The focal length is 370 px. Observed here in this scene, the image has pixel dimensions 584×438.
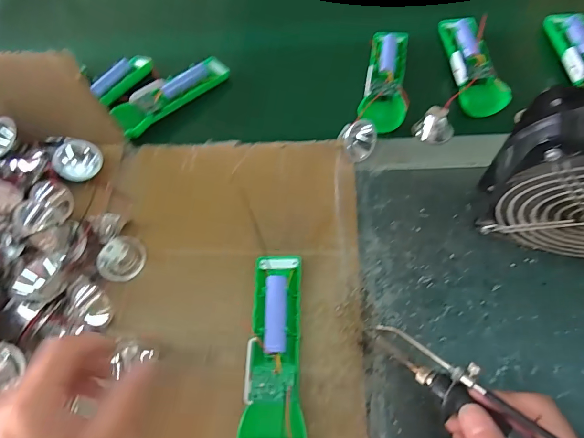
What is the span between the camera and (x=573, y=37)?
1.266 ft

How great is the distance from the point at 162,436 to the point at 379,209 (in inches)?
11.02

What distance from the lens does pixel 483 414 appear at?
0.23m

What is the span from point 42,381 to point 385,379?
252 mm

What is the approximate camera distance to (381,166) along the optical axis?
1.300ft

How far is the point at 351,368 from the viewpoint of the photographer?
12.34 inches

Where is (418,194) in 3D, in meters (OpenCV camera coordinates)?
(0.132, -0.025, 0.377)

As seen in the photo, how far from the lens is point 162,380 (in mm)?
319

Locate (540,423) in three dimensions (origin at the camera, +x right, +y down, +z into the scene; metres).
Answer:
(0.152, 0.125, 0.222)

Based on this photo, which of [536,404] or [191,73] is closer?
[536,404]

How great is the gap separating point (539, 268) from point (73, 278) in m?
0.43

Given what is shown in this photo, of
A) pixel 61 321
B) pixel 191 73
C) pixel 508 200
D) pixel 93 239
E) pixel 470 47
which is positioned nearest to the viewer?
pixel 508 200

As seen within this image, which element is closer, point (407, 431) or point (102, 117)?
point (407, 431)

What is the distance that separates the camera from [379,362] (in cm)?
32.0

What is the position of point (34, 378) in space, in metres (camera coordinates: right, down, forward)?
(-0.152, 0.094, 0.218)

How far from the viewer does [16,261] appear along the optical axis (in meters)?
0.33

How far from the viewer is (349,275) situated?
348 mm

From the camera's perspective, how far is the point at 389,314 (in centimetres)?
33.6

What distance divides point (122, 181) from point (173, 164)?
2.32 inches

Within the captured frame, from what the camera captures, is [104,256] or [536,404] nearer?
[536,404]

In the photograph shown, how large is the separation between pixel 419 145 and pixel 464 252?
0.422ft

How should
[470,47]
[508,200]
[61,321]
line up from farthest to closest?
[470,47], [61,321], [508,200]

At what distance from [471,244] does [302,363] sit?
19.4 cm
